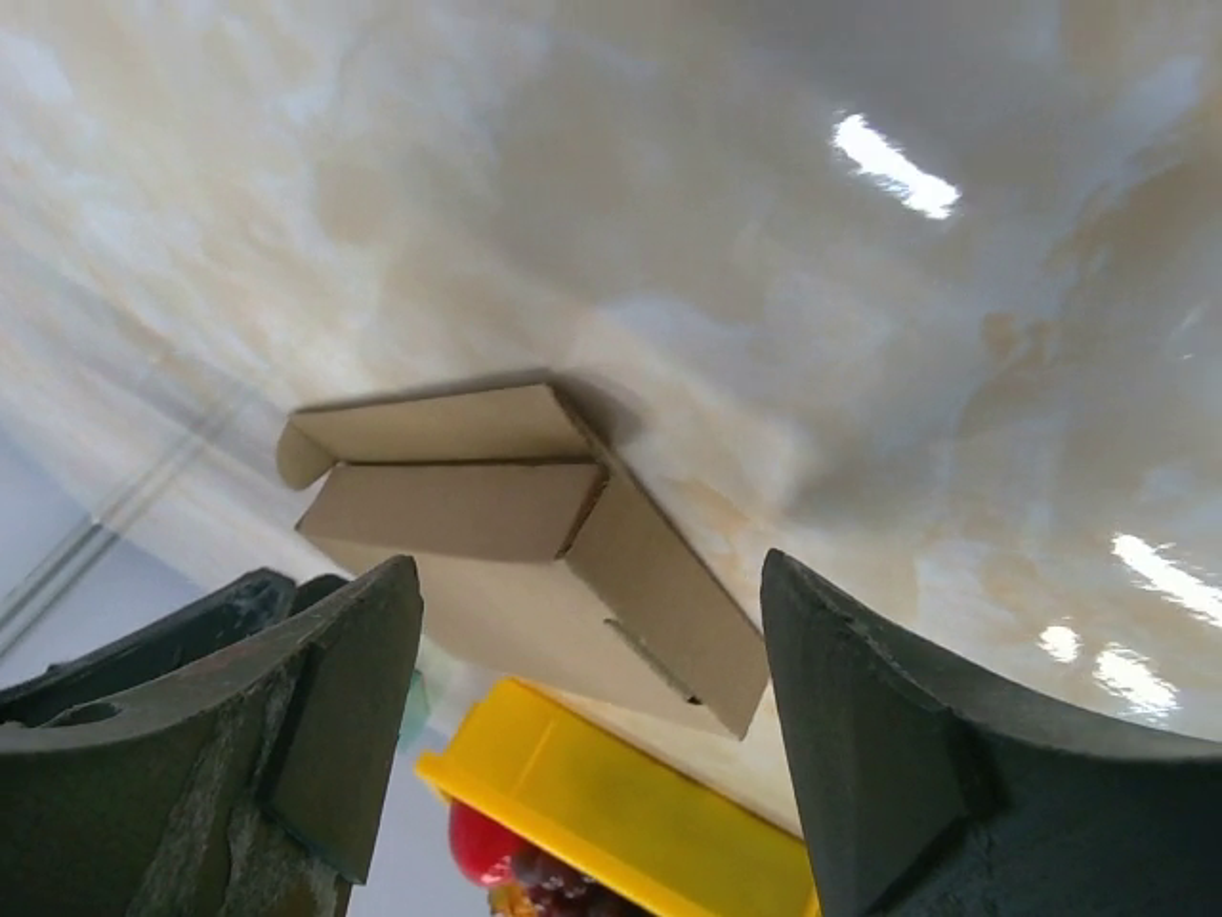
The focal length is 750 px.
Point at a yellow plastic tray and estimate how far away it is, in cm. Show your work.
Location: (587, 797)
Edges: (595, 878), (660, 763)
Size in the image = √((660 − 595)² + (878 − 763)²) = 132 px
Real size ≈ 6.3 cm
Distance from the camera = focal length × real size ÷ size in the image = 750 × 6.3 ÷ 132 = 35.8 cm
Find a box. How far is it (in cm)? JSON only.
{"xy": [562, 583], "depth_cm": 16.0}
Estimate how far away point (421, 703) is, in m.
0.582
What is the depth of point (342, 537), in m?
0.220
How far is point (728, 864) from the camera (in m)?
0.354
